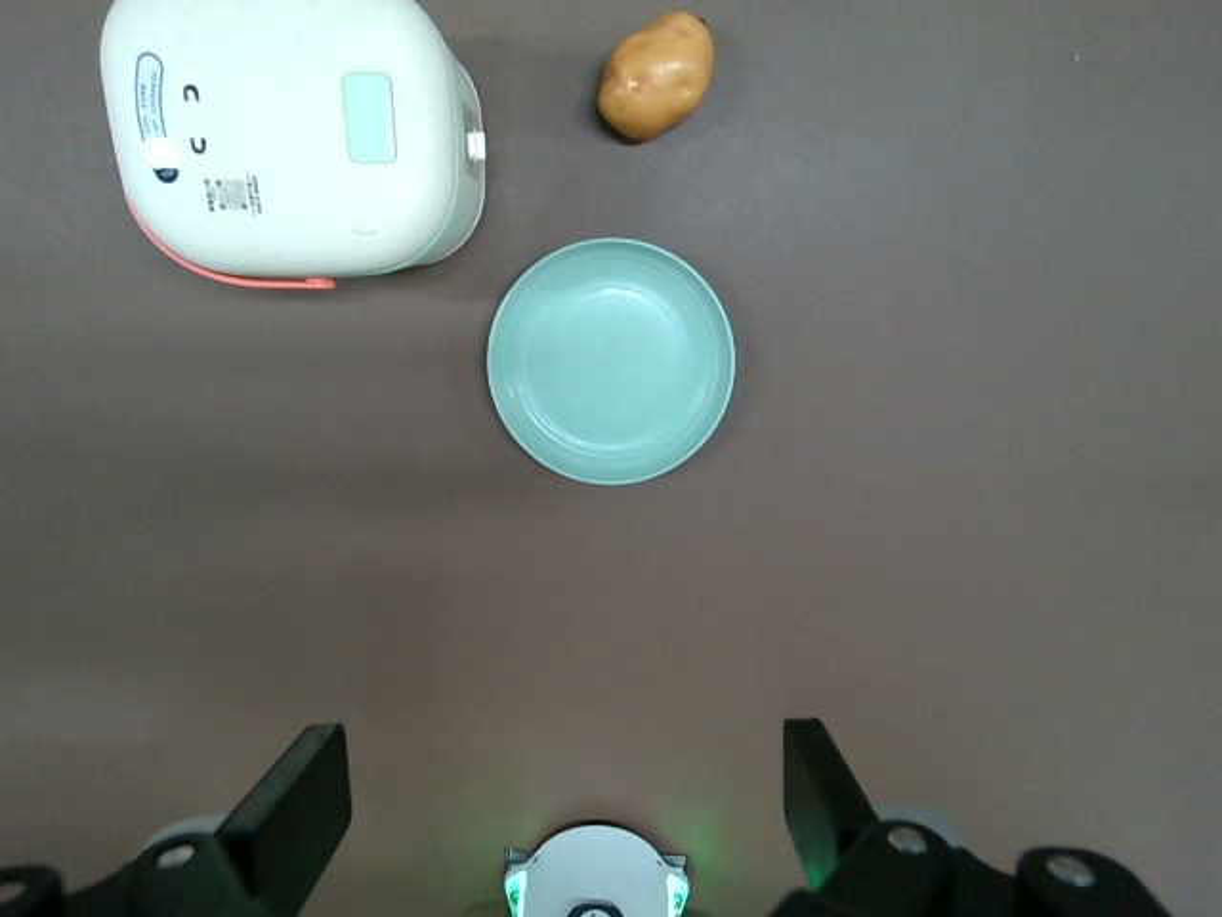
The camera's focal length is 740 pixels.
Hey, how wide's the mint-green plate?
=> It's about 198 mm across.
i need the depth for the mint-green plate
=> I'd say 598 mm.
